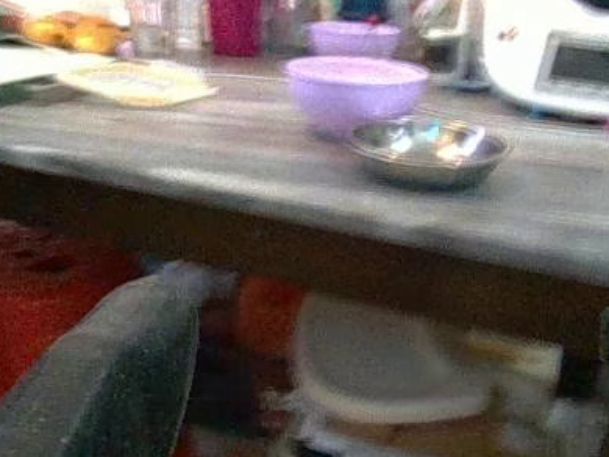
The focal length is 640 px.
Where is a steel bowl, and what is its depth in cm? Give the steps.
Location: (408, 145)
Edge pixels: (353, 148), (504, 158)
Size in the image = sqrt((504 - 353)^2 + (158 - 148)^2) = 151 px
Actual size ≈ 11.8 cm
Distance = focal length * actual size / size in the image = 640 * 11.8 / 151 = 50.0 cm
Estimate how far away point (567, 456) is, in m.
0.88
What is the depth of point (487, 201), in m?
0.48
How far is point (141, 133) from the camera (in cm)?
58.5
